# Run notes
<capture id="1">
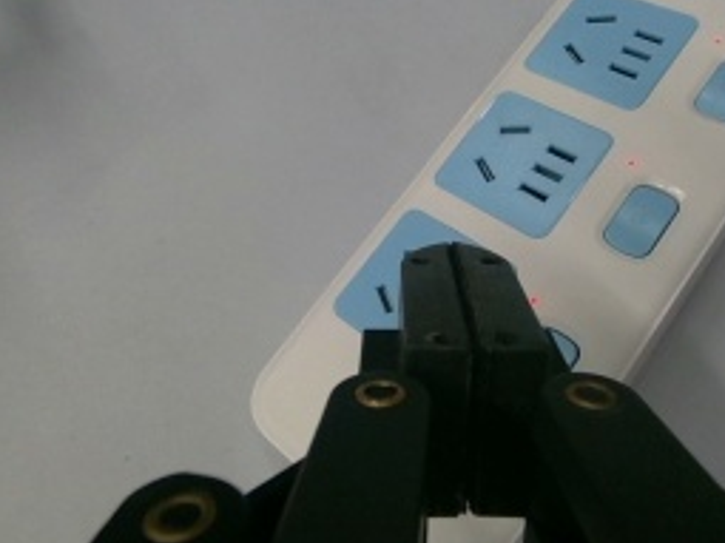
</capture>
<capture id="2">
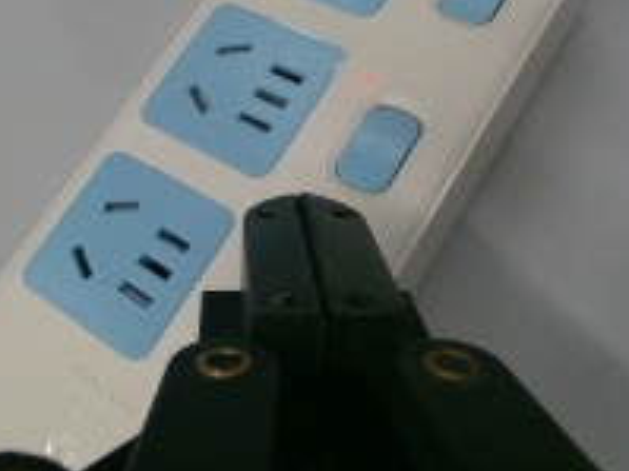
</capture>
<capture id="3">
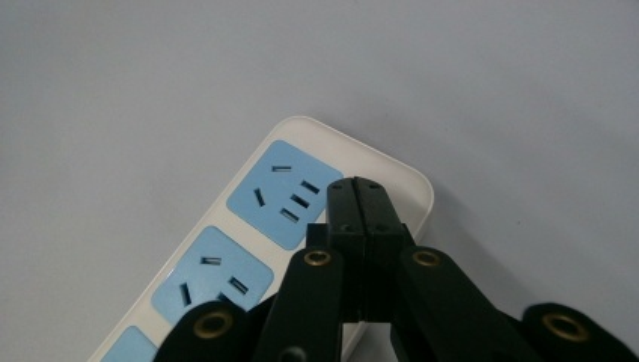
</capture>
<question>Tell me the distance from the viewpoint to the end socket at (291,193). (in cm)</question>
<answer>The z-distance from the camera to the end socket at (291,193) is 12 centimeters.</answer>
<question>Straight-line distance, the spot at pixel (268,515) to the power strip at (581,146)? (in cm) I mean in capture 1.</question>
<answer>distance from the spot at pixel (268,515) to the power strip at (581,146) is roughly 12 centimeters</answer>
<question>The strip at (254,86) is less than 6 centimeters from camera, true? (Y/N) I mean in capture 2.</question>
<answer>N</answer>
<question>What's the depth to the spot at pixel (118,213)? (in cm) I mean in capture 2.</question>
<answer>The estimated depth of the spot at pixel (118,213) from the camera is 14 centimeters.</answer>
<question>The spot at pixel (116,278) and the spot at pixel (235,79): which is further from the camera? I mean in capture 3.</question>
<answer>Between the spot at pixel (116,278) and the spot at pixel (235,79), the object deeper in the scene is the spot at pixel (235,79).</answer>
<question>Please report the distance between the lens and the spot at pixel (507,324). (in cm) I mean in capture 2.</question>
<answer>Along the camera's viewing axis, the spot at pixel (507,324) is 15 centimeters out.</answer>
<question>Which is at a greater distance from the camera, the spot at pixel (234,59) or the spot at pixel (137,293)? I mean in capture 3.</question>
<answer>Seen from the camera, of the spot at pixel (234,59) and the spot at pixel (137,293) the further one is the spot at pixel (234,59).</answer>
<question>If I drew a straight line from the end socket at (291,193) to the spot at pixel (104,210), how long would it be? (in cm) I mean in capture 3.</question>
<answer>In the real scene, the end socket at (291,193) and the spot at pixel (104,210) are separated by 12 centimeters, point to point.</answer>
